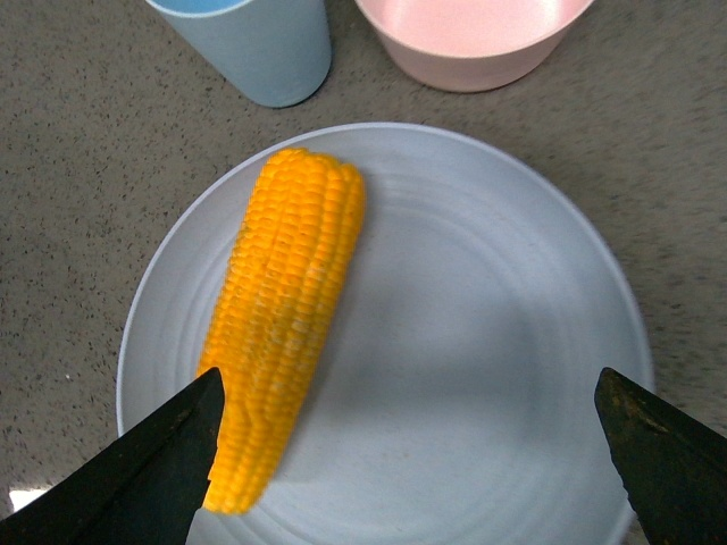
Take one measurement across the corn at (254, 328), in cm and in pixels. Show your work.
True size: about 4.5 cm
Endpoints: (213, 315), (320, 349)
Size in pixels = sqrt((320 - 213)^2 + (349 - 315)^2) = 112 px
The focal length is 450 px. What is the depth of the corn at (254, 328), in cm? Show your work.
Depth = focal length * true size / size in pixels = 450 * 4.5 / 112 = 18.1 cm
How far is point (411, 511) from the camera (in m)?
0.190
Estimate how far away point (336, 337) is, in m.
0.207
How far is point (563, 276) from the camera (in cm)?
18.6
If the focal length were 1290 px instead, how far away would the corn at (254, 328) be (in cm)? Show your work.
Depth = focal length * true size / size in pixels = 1290 * 4.5 / 112 = 51.8 cm
